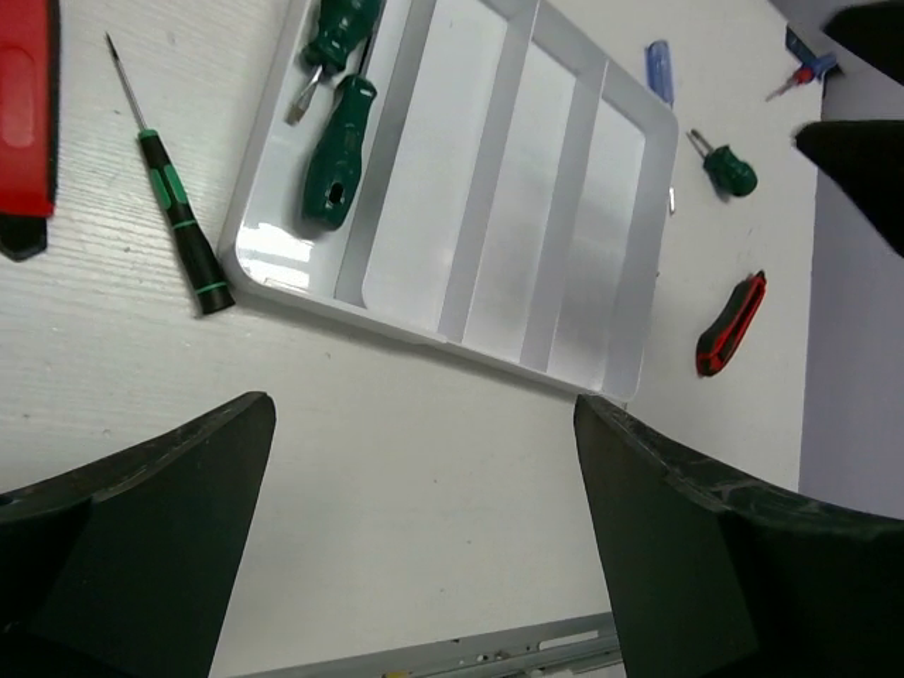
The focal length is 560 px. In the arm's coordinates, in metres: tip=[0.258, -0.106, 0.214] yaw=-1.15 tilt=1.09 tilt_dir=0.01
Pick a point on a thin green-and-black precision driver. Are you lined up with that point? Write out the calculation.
Thin green-and-black precision driver: pixel (177, 233)
Spot straight below the gripper: (220, 393)
Error right in the image: about -0.028 m
Error up in the image: about 0.084 m
Image right, in the arm's axes = (cos(yaw), sin(yaw)) = (cos(-1.15), sin(-1.15)) = (0.408, -0.913)
Image up, in the arm's axes = (-sin(yaw), cos(yaw)) = (0.913, 0.408)
Move = error right * image right + error up * image up = -0.028 * (0.408, -0.913) + 0.084 * (0.913, 0.408) = (0.065, 0.060) m
New position = tip + move = (0.258, -0.106) + (0.065, 0.060) = (0.323, -0.046) m
Distance to move = sqrt(0.065^2 + 0.060^2) = 0.088 m
Lined up (within 0.02 m)? 0.088 >= 0.02, so no
